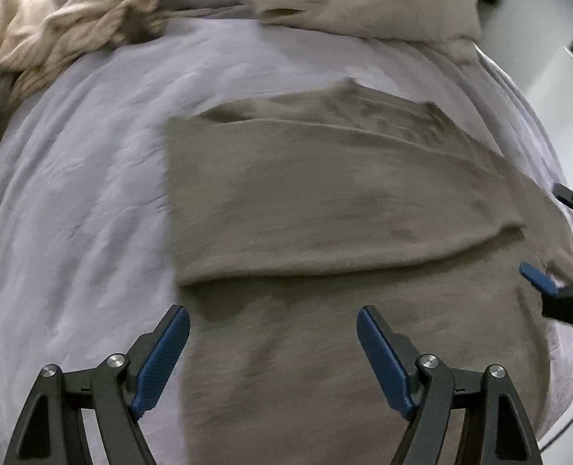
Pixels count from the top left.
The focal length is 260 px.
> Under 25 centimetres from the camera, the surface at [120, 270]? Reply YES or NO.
YES
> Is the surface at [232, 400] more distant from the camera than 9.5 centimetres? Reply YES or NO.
YES
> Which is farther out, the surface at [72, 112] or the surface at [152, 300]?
The surface at [72, 112]
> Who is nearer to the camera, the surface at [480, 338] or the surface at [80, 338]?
The surface at [80, 338]
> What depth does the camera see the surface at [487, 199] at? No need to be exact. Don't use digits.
Twenty-five centimetres
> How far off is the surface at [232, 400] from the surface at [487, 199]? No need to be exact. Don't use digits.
Thirty-four centimetres
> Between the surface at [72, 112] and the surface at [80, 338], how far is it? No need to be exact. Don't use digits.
Twenty-seven centimetres
